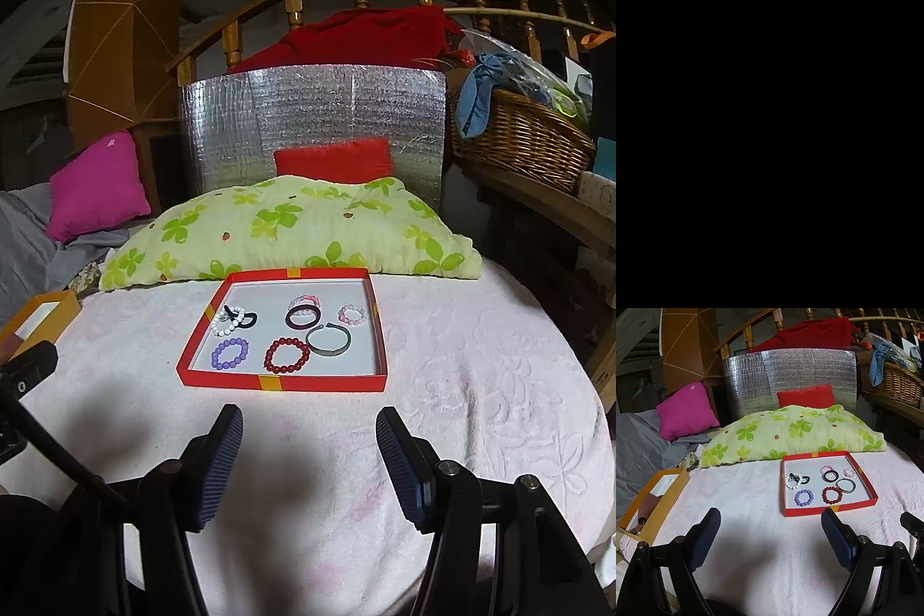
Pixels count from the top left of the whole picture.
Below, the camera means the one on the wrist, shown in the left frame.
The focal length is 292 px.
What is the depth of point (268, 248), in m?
0.560
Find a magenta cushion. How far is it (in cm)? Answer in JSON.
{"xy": [98, 185], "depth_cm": 67.2}
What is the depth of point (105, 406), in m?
0.339
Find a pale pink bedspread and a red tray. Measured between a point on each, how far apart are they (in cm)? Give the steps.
Pale pink bedspread: pixel (467, 403), depth ~ 32.1 cm
Red tray: pixel (282, 381), depth ~ 34.0 cm
Gap in the image plane ~ 23.3 cm
Depth gap = 34.0 - 32.1 = 1.9 cm
Straight-line distance = sqrt(gap in the image plane**2 + depth gap**2) = sqrt(23.3**2 + 1.9**2) = 23.4 cm
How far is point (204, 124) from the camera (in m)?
0.877
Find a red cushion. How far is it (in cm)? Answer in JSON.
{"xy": [332, 158], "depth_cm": 88.4}
